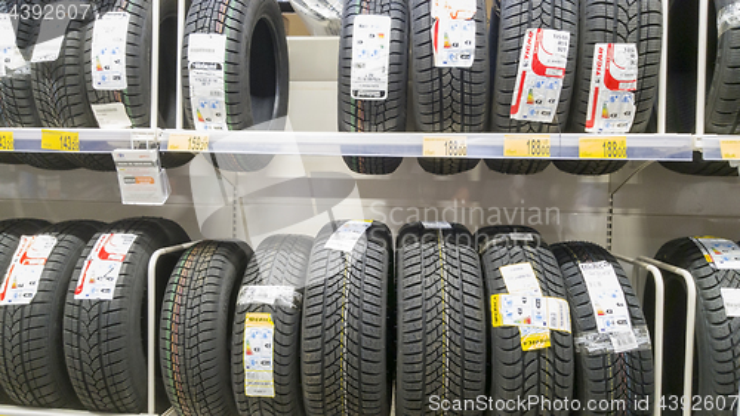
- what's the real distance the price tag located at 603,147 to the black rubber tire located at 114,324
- 1.35 m
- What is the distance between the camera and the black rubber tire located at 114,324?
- 1.35 m
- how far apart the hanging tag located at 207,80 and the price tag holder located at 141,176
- 0.31 m
